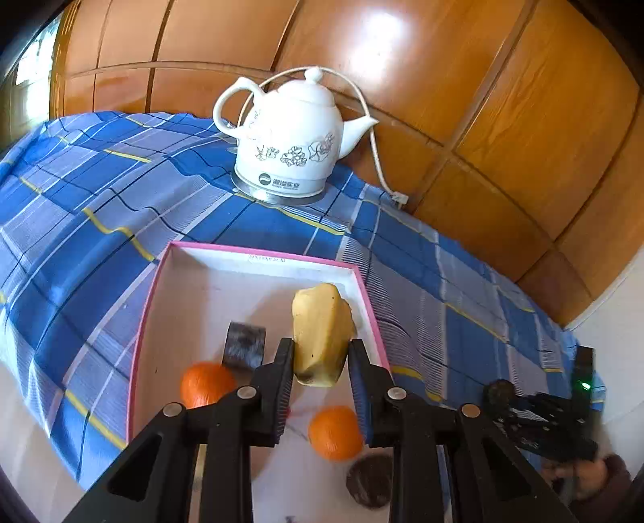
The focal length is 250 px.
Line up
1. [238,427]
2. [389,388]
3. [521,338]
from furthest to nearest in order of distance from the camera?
[521,338] > [389,388] > [238,427]

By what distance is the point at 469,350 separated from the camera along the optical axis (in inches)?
11.47

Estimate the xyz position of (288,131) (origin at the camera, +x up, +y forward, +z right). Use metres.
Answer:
(0.184, 0.264, -0.039)

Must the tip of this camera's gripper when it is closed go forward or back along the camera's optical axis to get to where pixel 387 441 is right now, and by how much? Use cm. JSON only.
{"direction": "back", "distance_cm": 6.4}

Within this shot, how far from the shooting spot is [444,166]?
1.367 ft

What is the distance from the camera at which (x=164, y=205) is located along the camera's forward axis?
0.798ft

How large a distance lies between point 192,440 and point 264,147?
311 millimetres

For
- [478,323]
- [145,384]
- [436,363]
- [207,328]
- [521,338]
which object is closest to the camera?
[145,384]

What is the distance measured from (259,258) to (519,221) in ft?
1.852

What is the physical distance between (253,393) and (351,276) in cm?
18.9

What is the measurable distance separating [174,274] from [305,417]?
0.546 ft

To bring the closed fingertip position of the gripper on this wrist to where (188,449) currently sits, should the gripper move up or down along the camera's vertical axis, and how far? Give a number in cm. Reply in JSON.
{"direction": "down", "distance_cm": 1.8}

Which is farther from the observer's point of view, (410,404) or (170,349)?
(170,349)

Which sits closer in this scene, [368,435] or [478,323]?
[368,435]

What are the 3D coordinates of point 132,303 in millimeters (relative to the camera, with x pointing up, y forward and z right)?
(-20, 172, -166)

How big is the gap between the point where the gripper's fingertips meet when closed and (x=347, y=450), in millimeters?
76

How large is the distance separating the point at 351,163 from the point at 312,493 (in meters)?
0.528

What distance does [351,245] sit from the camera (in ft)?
0.995

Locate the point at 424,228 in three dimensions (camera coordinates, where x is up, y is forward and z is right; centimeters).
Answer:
(10.6, 46.3, 21.1)

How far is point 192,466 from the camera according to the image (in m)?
0.053

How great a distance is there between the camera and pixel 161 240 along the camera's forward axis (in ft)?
0.732

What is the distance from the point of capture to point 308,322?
11.8cm

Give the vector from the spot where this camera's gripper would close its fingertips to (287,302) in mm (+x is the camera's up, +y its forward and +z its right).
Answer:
(14, 99, -30)

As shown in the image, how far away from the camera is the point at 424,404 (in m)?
0.071

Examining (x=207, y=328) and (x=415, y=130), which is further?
(x=415, y=130)

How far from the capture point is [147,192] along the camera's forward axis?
0.251 m

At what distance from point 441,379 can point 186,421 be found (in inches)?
10.30
